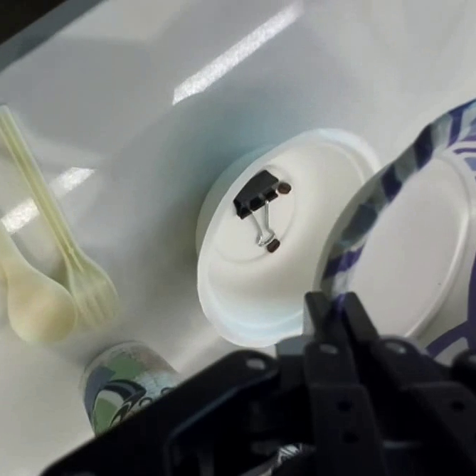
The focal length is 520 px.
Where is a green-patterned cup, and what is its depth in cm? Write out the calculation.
Location: (130, 385)
Opposite edges: (84, 403), (160, 356)
Size in the image = √((160 − 84)² + (403 − 356)²) = 89 px
Actual size ≈ 5.8 cm
Depth = focal length × actual size / size in the image = 520 × 5.8 / 89 = 33.9 cm
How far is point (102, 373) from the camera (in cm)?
34.4
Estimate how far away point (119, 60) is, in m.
0.279
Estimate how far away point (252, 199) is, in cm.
36.2
